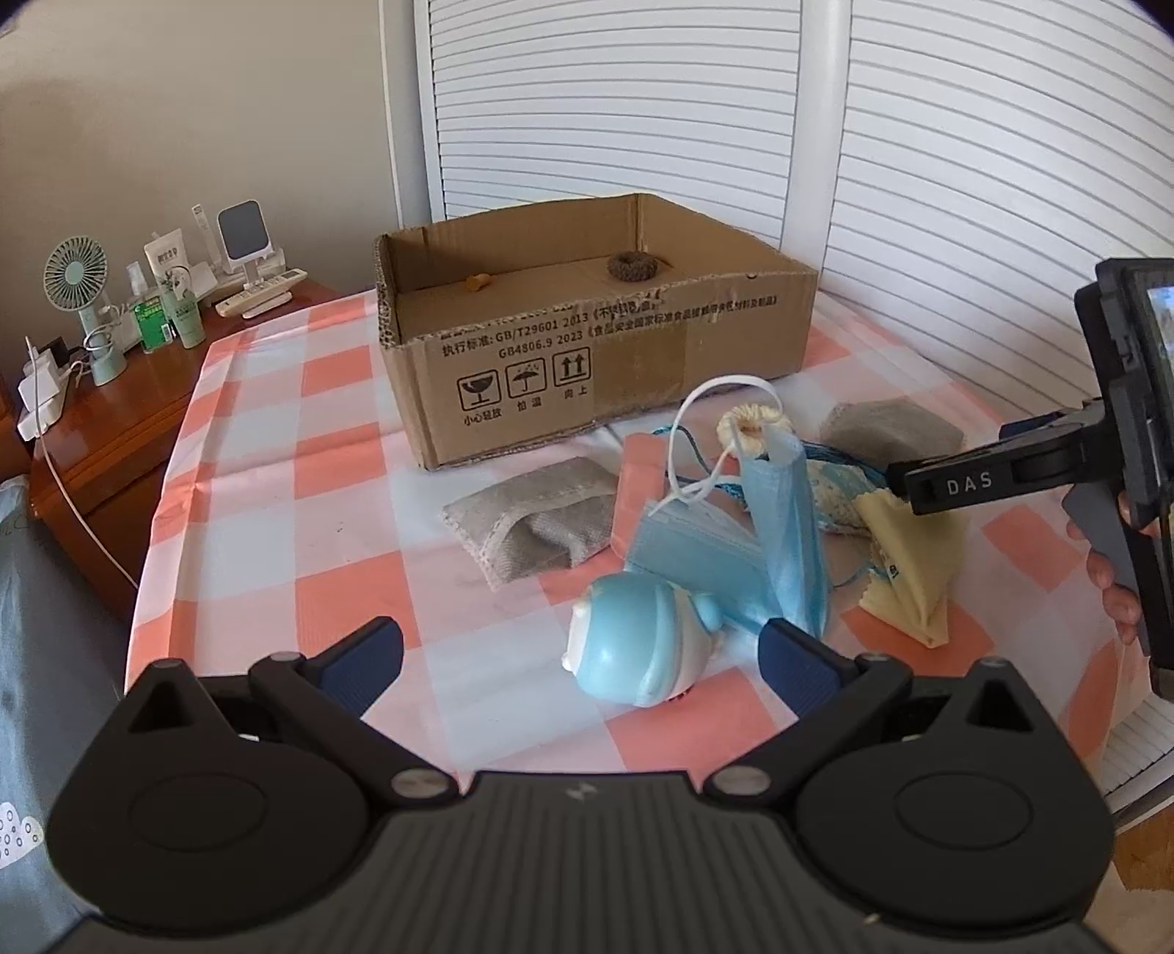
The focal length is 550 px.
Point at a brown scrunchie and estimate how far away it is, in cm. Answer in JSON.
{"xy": [633, 266], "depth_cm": 42.5}
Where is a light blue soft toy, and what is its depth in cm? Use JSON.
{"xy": [643, 639], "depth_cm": 16.3}
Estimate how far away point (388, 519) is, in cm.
26.4
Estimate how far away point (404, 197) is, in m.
0.935
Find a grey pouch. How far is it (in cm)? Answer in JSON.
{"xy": [544, 518], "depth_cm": 23.4}
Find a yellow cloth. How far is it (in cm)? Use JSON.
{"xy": [914, 566], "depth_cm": 19.8}
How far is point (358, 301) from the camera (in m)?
0.466
